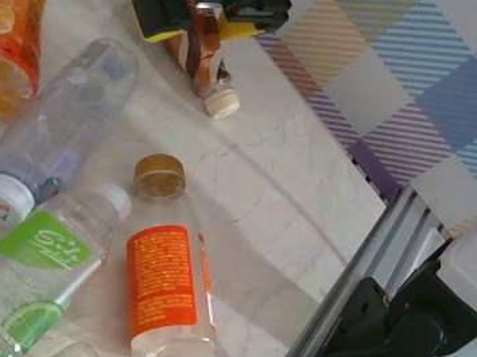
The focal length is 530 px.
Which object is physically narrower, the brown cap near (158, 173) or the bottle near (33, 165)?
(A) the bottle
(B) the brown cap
B
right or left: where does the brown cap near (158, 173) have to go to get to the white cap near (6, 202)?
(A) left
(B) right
A
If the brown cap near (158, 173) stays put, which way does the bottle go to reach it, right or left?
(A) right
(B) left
A
